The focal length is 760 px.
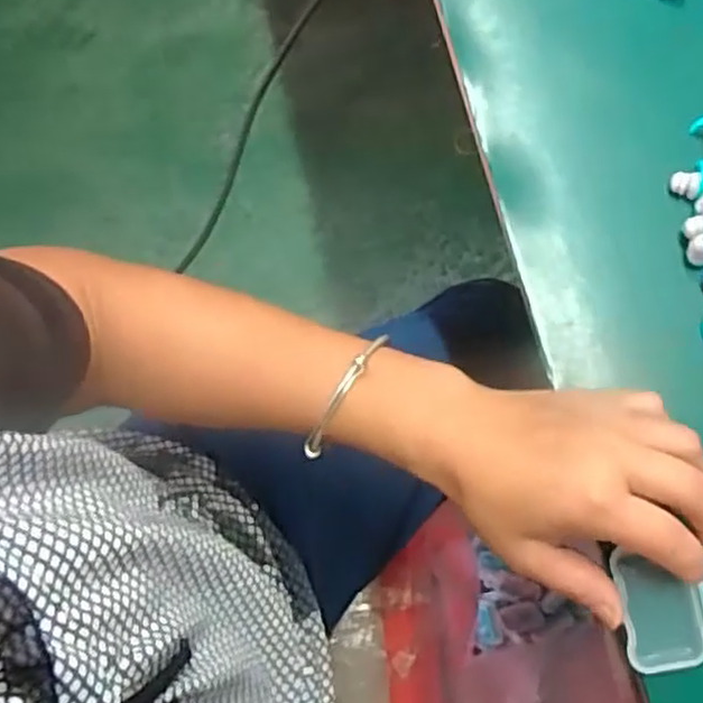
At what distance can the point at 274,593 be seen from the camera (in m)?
0.443

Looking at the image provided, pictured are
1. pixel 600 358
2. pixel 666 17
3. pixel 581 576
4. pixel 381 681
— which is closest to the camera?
pixel 581 576

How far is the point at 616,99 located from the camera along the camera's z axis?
1.363 ft

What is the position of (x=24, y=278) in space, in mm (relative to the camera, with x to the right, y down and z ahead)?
(-136, -32, 345)

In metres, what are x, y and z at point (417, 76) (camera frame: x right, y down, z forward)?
(0.116, -0.458, 1.236)

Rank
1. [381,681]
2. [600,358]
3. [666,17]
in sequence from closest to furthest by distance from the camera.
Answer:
[600,358]
[666,17]
[381,681]

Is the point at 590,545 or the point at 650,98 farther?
the point at 650,98

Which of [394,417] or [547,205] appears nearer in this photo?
[394,417]

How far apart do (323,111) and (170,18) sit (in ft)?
1.004

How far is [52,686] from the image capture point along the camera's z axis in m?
0.280

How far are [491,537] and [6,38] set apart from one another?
1351 millimetres

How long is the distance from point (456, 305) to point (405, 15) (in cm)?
82.8

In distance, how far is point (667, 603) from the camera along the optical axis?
1.112 feet

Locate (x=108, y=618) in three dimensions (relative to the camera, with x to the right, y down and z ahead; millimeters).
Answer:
(-91, 103, 315)

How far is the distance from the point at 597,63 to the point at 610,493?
0.852 feet

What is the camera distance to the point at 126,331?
362mm

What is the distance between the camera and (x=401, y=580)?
0.603m

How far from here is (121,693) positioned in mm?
307

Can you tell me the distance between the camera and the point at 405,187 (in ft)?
3.976

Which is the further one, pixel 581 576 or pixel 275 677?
pixel 275 677

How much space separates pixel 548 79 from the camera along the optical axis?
1.391ft

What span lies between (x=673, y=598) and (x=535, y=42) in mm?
313

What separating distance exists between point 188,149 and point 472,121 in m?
0.900
